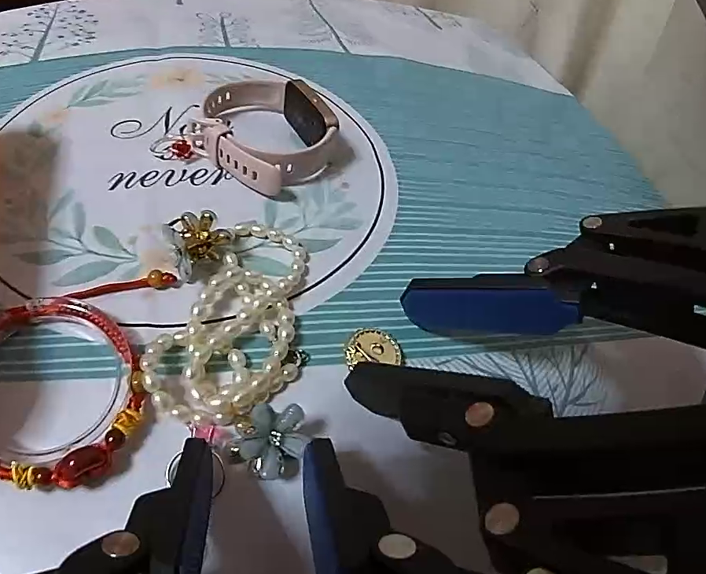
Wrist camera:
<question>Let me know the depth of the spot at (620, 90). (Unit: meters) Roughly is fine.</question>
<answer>0.34 meters</answer>
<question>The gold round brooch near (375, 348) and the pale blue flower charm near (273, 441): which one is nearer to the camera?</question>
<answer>the pale blue flower charm</answer>
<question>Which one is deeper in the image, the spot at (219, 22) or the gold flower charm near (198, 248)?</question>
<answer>the spot at (219, 22)</answer>
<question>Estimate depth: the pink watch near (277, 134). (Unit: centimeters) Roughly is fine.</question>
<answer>22 centimeters</answer>
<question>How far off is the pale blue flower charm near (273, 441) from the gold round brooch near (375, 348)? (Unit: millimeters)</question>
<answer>47 millimeters</answer>
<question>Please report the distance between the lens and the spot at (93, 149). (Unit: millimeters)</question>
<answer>192 millimeters</answer>
